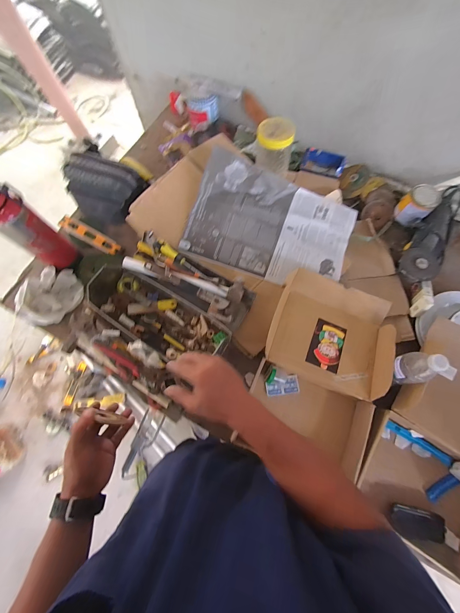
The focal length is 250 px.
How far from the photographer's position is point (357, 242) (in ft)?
2.44

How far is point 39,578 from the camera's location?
1.097ft

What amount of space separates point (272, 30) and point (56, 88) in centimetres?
167.0

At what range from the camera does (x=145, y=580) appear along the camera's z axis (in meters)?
0.23

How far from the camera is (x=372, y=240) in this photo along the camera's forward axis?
2.454ft

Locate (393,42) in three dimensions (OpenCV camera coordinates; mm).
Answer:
(406, -657, 621)

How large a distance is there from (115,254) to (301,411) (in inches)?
27.84

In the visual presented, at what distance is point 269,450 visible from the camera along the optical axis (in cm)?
35.4

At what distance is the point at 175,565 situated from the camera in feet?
0.79

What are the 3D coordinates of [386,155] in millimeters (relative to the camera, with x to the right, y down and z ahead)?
(508, -489, 809)

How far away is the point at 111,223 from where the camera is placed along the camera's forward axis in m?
0.81

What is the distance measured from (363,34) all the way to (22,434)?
2.32 meters

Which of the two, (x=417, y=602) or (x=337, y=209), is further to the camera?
(x=337, y=209)

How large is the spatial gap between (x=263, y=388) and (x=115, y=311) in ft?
1.53

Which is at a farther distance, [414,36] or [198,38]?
[198,38]

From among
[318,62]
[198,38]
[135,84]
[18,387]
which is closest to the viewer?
[318,62]

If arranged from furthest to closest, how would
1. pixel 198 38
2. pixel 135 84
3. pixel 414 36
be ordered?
pixel 135 84 → pixel 198 38 → pixel 414 36

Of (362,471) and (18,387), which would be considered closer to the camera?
(362,471)

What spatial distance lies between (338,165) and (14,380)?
214.8 cm

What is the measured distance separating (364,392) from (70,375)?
1633mm

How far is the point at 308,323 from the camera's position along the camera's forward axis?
0.66 metres

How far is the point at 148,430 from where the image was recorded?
4.458ft

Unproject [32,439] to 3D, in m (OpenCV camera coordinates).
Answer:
(-1.204, 0.811, 1.521)
